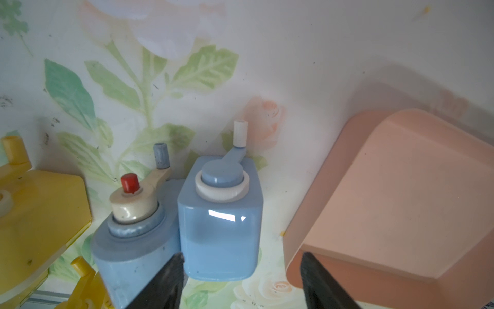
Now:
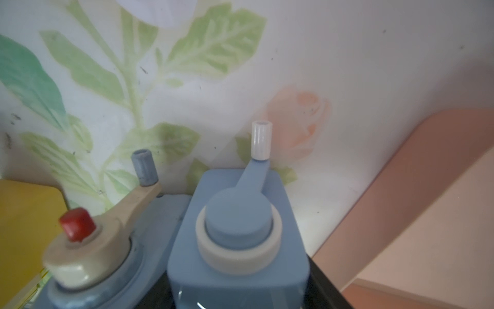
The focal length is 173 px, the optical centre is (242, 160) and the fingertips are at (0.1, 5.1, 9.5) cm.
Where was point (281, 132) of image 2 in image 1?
[254, 129]
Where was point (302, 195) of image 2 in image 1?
[272, 178]
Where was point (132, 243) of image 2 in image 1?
[158, 203]
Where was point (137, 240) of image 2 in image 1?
[161, 202]
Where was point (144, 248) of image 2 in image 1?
[165, 207]
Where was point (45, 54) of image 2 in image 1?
[85, 76]
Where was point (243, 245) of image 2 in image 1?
[225, 186]
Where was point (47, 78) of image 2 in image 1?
[85, 92]
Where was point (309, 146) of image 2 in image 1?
[274, 139]
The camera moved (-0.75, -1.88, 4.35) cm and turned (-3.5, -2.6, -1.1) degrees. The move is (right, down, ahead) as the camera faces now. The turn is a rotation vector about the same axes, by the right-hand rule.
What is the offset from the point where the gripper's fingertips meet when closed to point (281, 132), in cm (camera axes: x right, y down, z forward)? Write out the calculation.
In image 1: (254, 129)
Lens distortion: small, but non-square pixels can throw off triangulation
Depth ≈ 11.4 cm
Right of the camera = (x - centre x) * depth / focal length = (281 - 242) * 11.4 / 173 = 2.6 cm
Down from the camera = (y - centre y) * depth / focal length = (132 - 160) * 11.4 / 173 = -1.8 cm
From the fingertips = (right, down, depth) - fingertips = (2.6, -1.8, 11.4) - (0.1, 5.1, 9.5) = (2.5, -6.9, 1.9) cm
Is that point where the fingertips would close? no
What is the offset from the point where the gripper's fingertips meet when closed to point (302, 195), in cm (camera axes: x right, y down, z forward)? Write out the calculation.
In image 1: (272, 178)
Lens distortion: small
Without the rotation = (272, 178) rotated by (3.5, 2.6, 1.1) degrees = (280, 168)
Parallax in y = 168 - 195 = -27 px
Pixels from centre = 168 - 160 = 8 px
Depth = (focal length * move down - pixels from centre * move ahead) / parallax = (173 * (-1.88) - 8 * 4.35) / (-27) = (-325.24 - 34.8) / (-27) = -360.04 / (-27) = 13.3 cm
Right of the camera ≈ 4.6 cm
Down from the camera ≈ 2.5 cm
From the fingertips = (right, down, depth) - fingertips = (4.6, 2.5, 13.3) - (0.1, 5.1, 9.5) = (4.5, -2.6, 3.8) cm
Is that point where the fingertips would close? no
